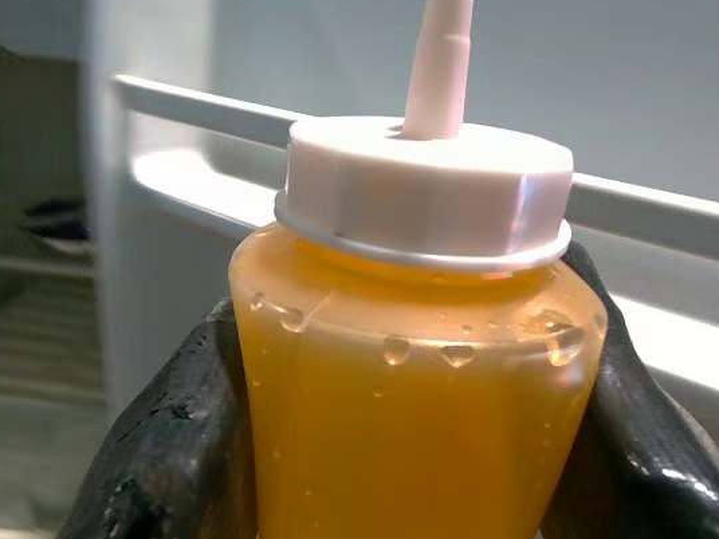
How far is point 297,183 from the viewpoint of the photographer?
64 mm

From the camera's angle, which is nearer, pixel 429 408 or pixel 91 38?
pixel 429 408

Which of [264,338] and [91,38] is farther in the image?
[91,38]

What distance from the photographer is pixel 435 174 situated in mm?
56

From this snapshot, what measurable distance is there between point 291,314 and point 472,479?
2.7 centimetres

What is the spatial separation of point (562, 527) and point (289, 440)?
0.036 m

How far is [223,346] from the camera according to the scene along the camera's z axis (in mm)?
68

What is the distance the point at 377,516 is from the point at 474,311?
0.027 metres

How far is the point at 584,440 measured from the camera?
0.202 feet

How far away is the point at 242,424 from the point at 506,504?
3.2 cm

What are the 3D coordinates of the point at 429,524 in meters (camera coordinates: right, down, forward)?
(0.008, 0.030, 0.063)

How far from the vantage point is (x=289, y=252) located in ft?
0.218

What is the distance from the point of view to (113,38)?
0.256 m

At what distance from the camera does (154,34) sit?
268 mm

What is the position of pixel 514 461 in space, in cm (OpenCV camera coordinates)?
(1.7, 2.2, 6.0)

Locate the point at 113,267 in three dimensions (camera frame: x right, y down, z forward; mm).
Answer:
(-138, -1, 298)

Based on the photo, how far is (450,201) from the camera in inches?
2.24

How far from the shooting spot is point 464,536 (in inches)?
2.51

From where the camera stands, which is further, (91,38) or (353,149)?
(91,38)
